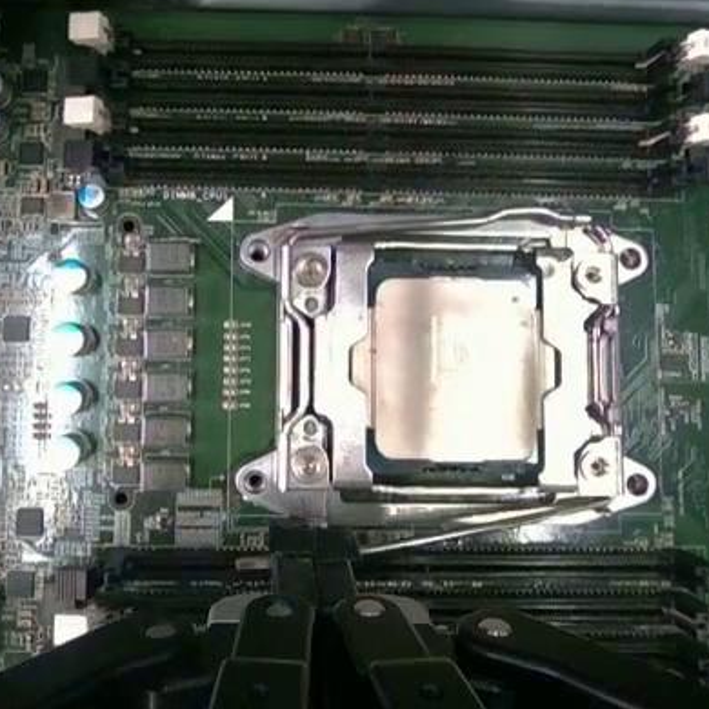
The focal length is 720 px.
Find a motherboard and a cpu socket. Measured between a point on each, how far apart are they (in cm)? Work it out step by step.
Motherboard: pixel (169, 282), depth ≈ 18.0 cm
Cpu socket: pixel (448, 364), depth ≈ 17.2 cm
Offset across the image ≈ 7.0 cm
Depth offset = 18.0 - 17.2 = 0.8 cm
Total distance = √(offset across the image² + depth offset²) = √(7.0² + 0.8²) = 7.0 cm
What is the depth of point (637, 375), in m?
0.182
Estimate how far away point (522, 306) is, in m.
0.175
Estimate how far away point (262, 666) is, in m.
0.092
